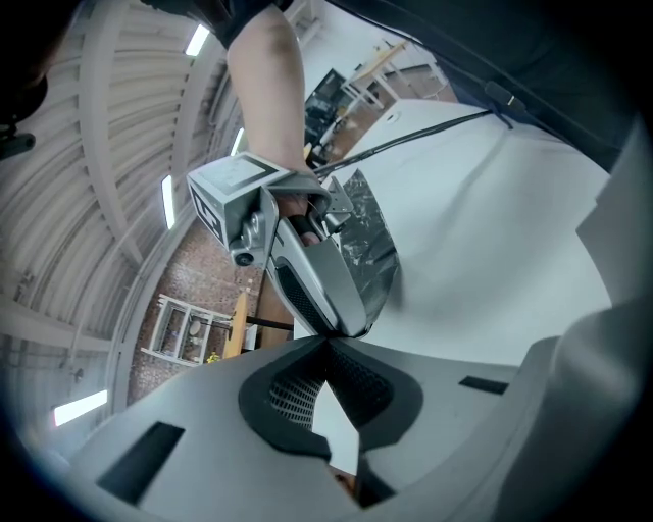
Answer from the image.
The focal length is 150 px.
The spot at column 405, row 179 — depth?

268 millimeters

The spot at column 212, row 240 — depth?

3543 millimeters

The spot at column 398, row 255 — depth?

228 millimeters

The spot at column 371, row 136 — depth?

465 millimeters

